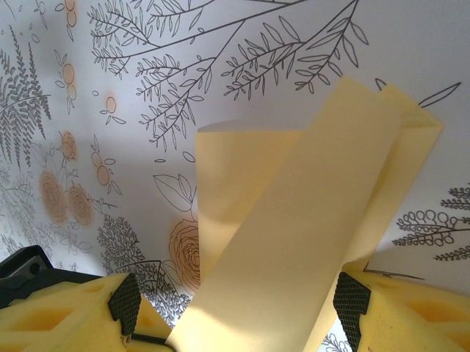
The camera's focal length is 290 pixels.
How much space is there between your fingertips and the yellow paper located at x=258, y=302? 9 mm
